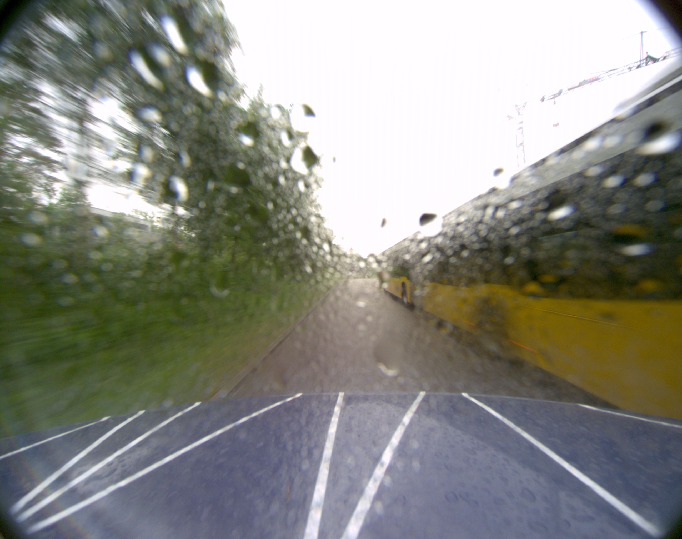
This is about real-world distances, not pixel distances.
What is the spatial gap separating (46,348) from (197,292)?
3926 mm

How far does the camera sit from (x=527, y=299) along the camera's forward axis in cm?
293

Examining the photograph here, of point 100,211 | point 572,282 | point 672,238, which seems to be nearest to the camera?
point 572,282

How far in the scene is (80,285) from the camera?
203 inches

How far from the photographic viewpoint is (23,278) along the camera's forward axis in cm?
494

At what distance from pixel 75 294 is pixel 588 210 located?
34.3 ft

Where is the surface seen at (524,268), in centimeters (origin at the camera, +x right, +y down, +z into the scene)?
(465, -9, 610)

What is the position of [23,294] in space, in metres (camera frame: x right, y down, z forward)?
(-6.50, 0.45, 4.87)

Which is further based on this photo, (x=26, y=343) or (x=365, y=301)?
(x=365, y=301)

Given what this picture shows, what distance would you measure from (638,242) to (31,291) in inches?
367

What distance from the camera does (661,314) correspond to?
5.56 feet

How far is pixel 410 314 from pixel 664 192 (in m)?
6.37

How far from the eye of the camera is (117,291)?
560 centimetres

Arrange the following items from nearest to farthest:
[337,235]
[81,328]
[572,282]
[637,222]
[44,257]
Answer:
[637,222]
[572,282]
[81,328]
[44,257]
[337,235]

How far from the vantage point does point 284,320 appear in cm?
744

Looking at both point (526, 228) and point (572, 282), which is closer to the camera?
point (572, 282)

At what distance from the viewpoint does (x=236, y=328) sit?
6.43m

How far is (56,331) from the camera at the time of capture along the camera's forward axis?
4.26 metres

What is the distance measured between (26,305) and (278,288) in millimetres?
9906

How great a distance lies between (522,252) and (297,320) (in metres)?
6.59

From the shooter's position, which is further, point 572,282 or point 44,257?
point 44,257

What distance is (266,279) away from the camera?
641 inches

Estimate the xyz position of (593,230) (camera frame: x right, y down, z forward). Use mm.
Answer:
(4751, -791, 4537)
